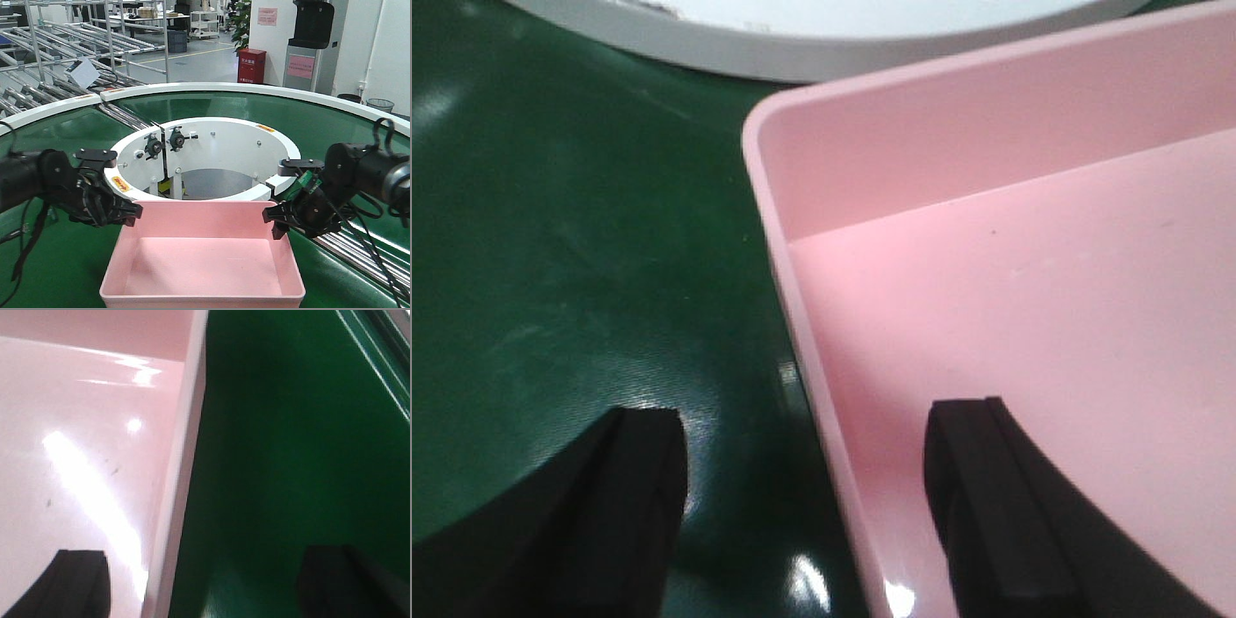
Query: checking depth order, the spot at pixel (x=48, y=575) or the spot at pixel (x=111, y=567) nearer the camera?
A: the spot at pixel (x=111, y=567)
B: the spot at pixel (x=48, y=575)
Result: B: the spot at pixel (x=48, y=575)
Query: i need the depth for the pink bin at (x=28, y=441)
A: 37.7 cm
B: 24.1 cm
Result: B: 24.1 cm
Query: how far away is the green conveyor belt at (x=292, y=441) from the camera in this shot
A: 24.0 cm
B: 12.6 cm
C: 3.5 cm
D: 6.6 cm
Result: A: 24.0 cm
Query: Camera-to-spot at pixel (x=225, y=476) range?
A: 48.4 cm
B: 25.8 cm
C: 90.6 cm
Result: B: 25.8 cm
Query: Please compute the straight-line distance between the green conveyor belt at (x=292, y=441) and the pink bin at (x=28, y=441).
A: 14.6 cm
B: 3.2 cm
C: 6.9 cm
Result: A: 14.6 cm
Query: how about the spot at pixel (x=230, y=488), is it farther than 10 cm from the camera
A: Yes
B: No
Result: A: Yes
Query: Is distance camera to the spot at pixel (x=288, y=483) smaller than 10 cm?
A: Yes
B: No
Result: B: No
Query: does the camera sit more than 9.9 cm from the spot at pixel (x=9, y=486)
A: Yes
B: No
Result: A: Yes
